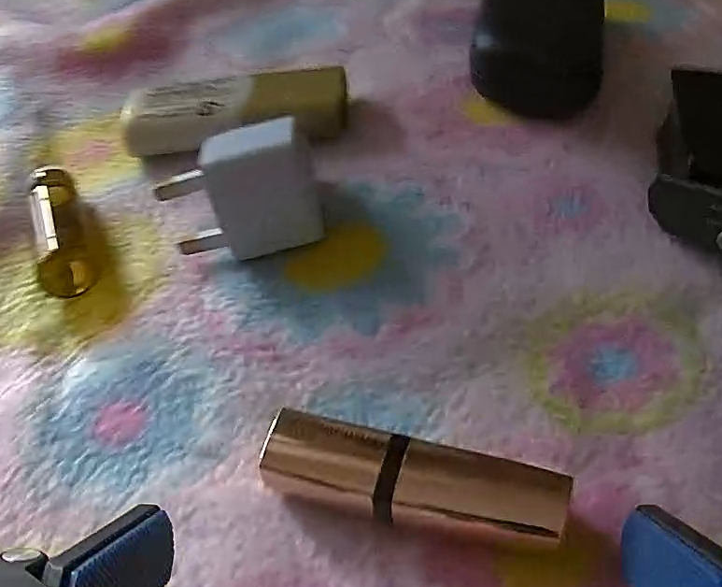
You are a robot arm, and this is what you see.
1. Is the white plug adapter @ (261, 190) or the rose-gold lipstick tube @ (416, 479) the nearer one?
In this photo, of the white plug adapter @ (261, 190) and the rose-gold lipstick tube @ (416, 479), the one closer to the camera is the rose-gold lipstick tube.
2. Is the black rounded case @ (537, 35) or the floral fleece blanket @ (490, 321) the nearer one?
In this photo, of the black rounded case @ (537, 35) and the floral fleece blanket @ (490, 321), the one closer to the camera is the floral fleece blanket.
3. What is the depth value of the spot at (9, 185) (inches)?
The spot at (9, 185) sits 9.5 in from the camera.
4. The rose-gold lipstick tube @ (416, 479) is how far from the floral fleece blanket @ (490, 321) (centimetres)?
As the crow flies, the floral fleece blanket @ (490, 321) to the rose-gold lipstick tube @ (416, 479) is 5.9 cm.
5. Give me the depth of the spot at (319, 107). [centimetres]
The spot at (319, 107) has a depth from the camera of 23.5 cm.
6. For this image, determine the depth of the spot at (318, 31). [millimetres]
The distance between the lens and the spot at (318, 31) is 285 mm.
